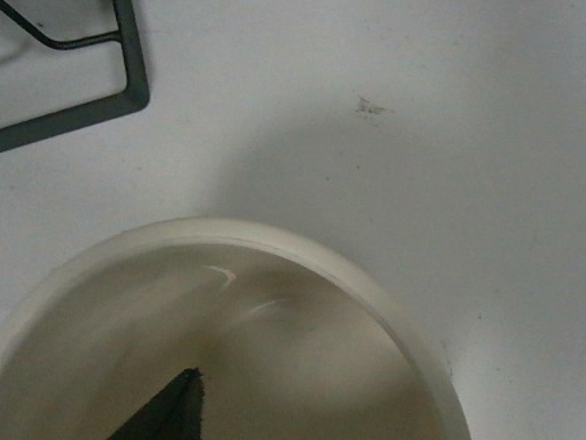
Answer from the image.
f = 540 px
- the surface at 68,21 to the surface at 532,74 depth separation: 3.6cm
